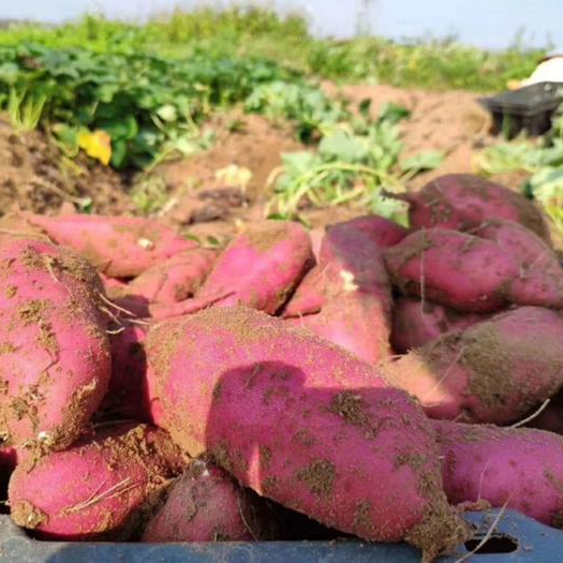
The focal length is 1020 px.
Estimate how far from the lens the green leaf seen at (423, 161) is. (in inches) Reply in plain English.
The camera sees the green leaf seen at (423, 161) at a depth of 81.3 inches.
